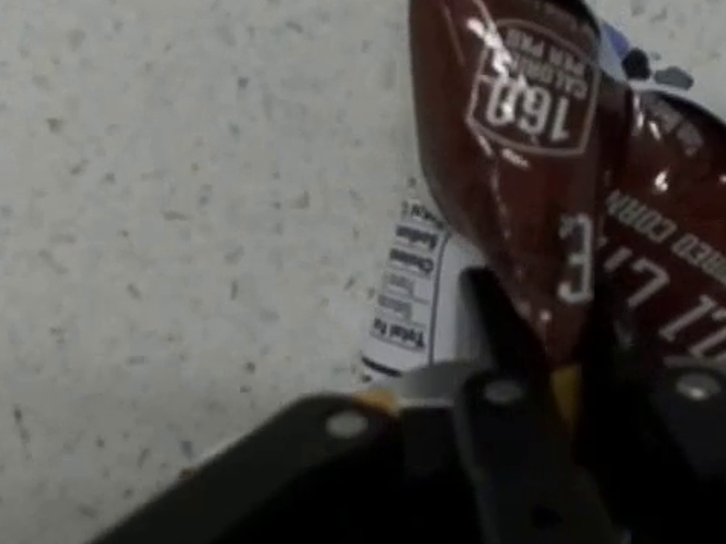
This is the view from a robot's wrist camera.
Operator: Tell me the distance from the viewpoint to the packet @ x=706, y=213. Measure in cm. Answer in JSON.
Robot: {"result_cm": 16.1}
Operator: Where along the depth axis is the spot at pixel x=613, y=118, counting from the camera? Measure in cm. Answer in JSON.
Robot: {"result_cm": 15.8}
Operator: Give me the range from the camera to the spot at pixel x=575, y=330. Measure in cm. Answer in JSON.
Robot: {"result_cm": 15.0}
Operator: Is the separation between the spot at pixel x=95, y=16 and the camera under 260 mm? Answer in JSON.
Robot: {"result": true}
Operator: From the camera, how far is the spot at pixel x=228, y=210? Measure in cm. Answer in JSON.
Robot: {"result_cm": 19.3}
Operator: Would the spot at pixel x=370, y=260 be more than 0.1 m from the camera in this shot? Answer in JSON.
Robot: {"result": true}
